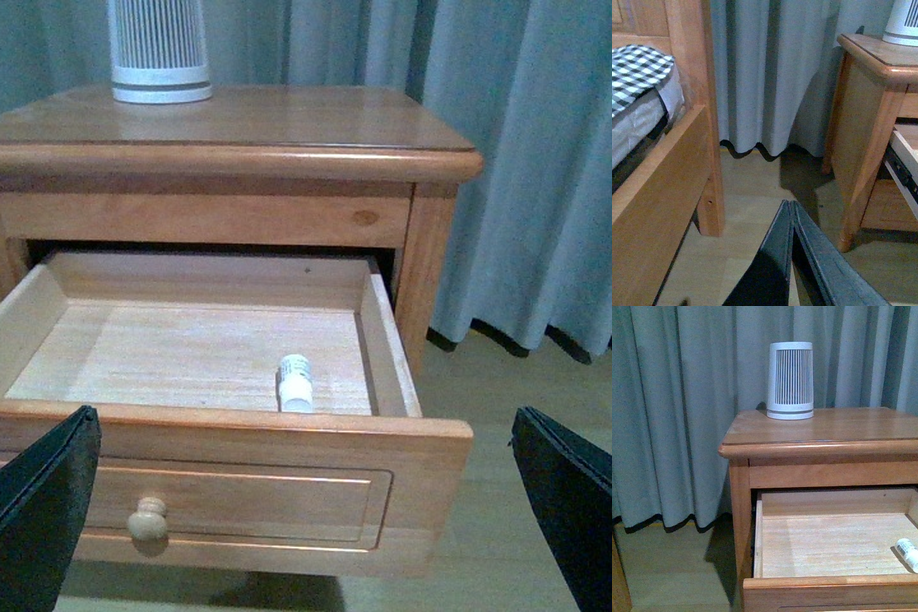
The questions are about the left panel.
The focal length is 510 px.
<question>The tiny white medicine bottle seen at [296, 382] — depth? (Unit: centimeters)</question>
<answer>Approximately 38.7 centimetres.</answer>
